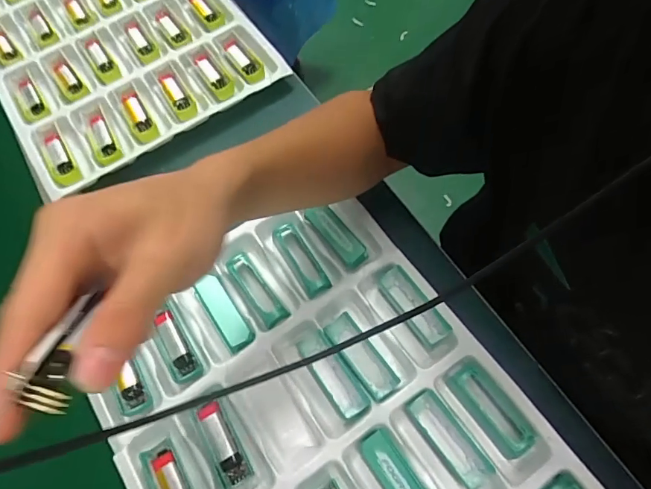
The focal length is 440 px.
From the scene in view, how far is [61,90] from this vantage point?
548mm

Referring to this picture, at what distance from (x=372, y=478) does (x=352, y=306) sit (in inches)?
5.95

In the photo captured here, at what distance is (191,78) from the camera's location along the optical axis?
54.7cm

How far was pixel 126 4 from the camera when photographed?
61.2 centimetres

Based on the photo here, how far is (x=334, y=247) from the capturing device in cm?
43.7

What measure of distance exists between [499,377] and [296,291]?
0.20 m

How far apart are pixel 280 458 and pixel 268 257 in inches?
7.33

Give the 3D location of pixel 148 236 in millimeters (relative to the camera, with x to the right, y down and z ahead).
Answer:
(-77, -3, 191)

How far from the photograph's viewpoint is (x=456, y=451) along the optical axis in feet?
1.24

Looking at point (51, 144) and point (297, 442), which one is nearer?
point (297, 442)

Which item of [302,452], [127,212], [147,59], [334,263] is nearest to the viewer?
[127,212]

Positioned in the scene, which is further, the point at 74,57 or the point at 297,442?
the point at 74,57

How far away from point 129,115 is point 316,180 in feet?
1.04

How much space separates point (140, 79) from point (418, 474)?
0.53 meters

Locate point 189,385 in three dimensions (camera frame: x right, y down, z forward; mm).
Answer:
(-123, 128, 399)

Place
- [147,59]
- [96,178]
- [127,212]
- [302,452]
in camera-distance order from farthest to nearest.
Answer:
[147,59] → [96,178] → [302,452] → [127,212]

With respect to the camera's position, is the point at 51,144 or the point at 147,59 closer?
the point at 51,144

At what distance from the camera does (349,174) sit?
372 millimetres

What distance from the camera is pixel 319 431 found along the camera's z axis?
0.39 m

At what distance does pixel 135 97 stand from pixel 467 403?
0.50 m

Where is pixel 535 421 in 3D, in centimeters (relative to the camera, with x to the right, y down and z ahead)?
(17.7, 14.9, 37.1)

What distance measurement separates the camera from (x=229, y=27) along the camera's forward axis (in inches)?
22.54

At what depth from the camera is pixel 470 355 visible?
1.289 feet
